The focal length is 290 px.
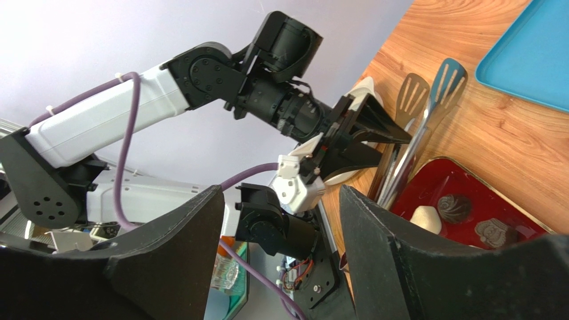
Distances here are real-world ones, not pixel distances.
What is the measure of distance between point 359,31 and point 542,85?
0.401m

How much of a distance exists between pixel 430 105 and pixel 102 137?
0.398 metres

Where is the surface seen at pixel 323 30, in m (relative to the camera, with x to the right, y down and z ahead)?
(0.089, -0.267, 0.595)

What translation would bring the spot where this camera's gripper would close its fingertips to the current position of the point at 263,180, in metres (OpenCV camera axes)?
(-0.046, 0.042, 0.651)

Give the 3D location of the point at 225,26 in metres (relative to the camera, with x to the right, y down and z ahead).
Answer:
(-0.112, -0.269, 0.580)

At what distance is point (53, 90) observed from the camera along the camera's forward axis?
62.0 cm

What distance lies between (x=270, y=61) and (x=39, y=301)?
11.87 inches

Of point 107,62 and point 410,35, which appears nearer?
point 410,35

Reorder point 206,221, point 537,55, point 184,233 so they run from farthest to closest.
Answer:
point 537,55, point 206,221, point 184,233

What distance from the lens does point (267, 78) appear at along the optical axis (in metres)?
0.325

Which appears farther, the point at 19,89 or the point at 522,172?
the point at 19,89

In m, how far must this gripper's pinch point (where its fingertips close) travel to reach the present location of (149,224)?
0.070

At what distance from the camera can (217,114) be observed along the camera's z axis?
2.251 ft

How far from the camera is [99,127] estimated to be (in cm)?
32.7

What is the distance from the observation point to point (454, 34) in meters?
0.394

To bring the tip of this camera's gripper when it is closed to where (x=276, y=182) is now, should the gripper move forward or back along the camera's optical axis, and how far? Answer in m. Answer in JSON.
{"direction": "forward", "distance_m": 0.151}

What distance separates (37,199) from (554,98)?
54.4cm

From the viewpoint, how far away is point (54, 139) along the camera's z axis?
0.323 m

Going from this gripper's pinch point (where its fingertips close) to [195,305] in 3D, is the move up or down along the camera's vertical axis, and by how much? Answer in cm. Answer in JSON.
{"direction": "down", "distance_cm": 3.5}

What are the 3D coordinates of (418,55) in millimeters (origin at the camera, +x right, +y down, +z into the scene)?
(215, -162, 444)

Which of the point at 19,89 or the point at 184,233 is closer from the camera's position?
the point at 184,233

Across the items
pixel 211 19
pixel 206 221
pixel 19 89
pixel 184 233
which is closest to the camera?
pixel 184 233

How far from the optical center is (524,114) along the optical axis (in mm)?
266

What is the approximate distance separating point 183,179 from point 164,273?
73.4 cm

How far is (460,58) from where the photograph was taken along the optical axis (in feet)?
1.196

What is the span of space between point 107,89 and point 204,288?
11.84 inches

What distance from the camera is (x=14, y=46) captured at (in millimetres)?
569
